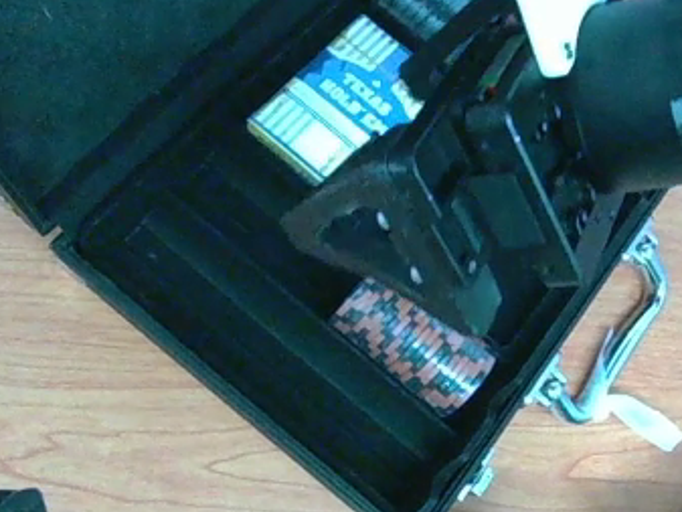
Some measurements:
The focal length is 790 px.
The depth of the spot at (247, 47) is 37.7 cm.
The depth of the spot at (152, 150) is 35.7 cm.
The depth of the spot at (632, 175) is 21.9 cm.
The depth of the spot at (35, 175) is 32.7 cm.
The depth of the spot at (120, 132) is 35.0 cm.
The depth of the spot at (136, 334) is 36.8 cm.
